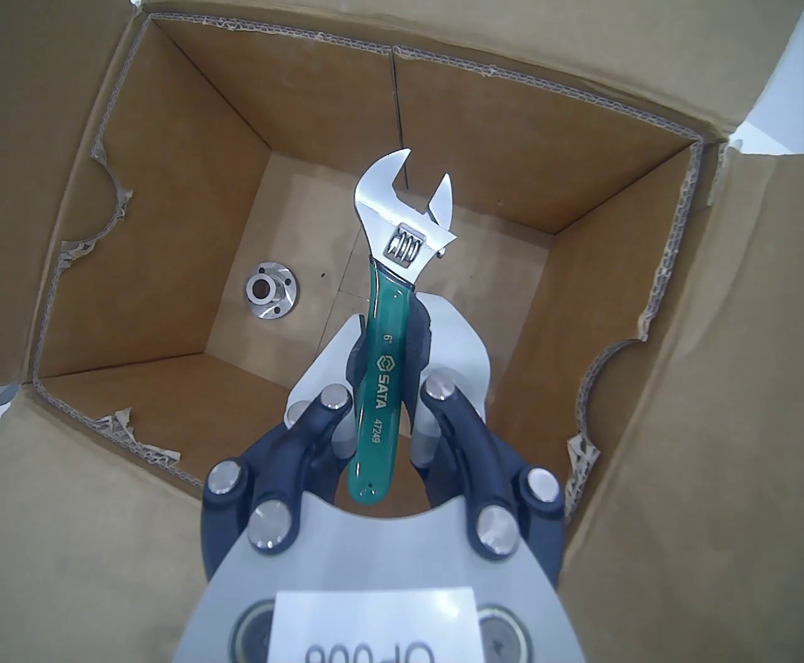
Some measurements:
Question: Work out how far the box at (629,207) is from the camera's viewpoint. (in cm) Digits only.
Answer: 16.1

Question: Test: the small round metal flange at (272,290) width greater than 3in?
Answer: no

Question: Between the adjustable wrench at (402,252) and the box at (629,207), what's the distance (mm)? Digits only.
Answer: 142

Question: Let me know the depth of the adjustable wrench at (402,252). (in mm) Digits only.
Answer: 120

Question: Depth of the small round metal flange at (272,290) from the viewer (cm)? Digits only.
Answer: 28.2

